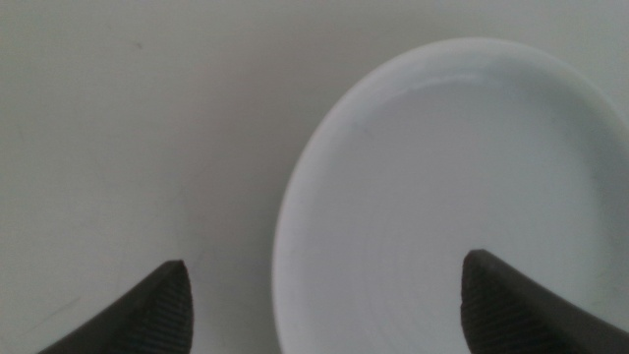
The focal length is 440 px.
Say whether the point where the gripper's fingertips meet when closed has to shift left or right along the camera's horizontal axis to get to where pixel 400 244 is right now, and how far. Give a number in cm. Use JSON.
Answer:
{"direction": "right", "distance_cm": 3.4}

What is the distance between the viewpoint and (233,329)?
0.551 ft

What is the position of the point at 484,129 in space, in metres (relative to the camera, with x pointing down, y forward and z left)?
(-0.023, 0.213, -0.081)

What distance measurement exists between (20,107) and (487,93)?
20.0 cm

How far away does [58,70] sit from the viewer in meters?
0.167

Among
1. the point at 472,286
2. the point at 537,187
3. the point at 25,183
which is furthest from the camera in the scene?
the point at 537,187

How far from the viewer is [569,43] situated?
24.1 cm

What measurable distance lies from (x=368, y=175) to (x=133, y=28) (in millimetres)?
113

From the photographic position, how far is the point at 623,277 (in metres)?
0.226

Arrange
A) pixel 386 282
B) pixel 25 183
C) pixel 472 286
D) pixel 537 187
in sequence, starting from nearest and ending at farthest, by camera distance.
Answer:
pixel 472 286 → pixel 25 183 → pixel 386 282 → pixel 537 187

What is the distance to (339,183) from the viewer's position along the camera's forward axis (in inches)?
7.53

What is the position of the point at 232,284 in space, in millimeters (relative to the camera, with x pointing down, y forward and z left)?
(41, 172, 31)

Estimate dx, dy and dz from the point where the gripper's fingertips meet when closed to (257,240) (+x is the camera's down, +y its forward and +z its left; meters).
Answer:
(-0.006, 0.058, 0.027)

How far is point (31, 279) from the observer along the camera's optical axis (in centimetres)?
15.6

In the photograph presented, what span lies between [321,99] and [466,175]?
0.075 meters

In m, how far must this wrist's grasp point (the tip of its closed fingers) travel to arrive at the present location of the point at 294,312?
0.060

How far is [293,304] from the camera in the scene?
0.175 metres

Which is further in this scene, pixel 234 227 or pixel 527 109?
pixel 527 109

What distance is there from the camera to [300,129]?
19.0 cm

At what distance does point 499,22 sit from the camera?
229 mm

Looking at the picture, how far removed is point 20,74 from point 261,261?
0.113 metres

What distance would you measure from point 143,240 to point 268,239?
0.047 m

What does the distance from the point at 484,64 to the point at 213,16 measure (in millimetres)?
130

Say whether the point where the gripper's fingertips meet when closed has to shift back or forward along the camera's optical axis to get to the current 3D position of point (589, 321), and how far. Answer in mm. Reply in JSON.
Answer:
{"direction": "back", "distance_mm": 39}

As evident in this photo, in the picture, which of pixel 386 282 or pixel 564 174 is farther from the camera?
pixel 564 174

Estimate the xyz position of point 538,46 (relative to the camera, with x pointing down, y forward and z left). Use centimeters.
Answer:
(-6.8, 23.4, -11.7)

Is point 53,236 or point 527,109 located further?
point 527,109
